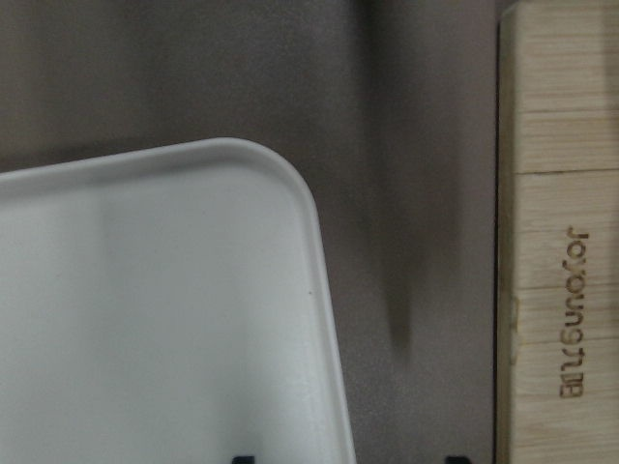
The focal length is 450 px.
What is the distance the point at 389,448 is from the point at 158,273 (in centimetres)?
12.7

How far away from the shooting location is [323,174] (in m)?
0.184

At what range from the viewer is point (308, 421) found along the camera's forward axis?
19.5 centimetres

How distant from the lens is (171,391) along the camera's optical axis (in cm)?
19.1

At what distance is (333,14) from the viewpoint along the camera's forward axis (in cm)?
17.7

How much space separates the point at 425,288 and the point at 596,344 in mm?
71

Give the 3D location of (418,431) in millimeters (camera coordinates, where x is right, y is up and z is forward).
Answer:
(48, -89, 199)

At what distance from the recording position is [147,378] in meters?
0.190

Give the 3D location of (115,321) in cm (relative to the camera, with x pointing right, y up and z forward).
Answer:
(-8.1, -3.8, 18.6)

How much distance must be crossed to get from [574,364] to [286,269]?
0.124 meters

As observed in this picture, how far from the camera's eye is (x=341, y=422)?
19.5 cm

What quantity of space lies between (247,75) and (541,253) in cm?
13.5

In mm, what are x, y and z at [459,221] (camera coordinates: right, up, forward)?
(63, 4, 189)

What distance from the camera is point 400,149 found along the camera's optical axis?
0.184 m

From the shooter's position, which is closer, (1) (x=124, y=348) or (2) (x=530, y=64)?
(2) (x=530, y=64)

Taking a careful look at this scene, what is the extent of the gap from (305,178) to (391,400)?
0.104 metres

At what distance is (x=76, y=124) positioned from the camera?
0.177 metres

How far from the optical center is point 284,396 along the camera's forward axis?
0.635ft

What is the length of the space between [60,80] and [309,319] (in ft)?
0.454
